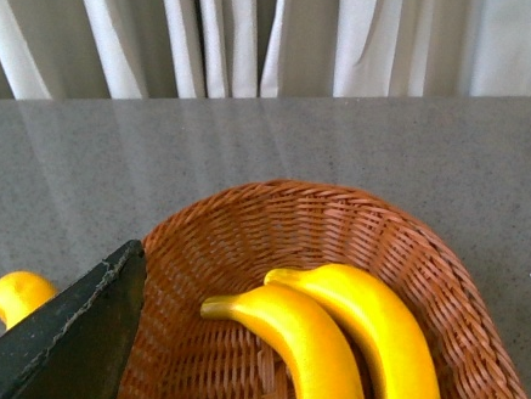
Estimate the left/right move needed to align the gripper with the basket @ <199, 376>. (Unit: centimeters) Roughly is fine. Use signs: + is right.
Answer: -8
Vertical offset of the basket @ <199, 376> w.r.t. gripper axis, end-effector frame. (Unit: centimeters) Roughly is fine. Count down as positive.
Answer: +22
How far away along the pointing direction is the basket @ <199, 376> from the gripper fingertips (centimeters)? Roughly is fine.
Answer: 12
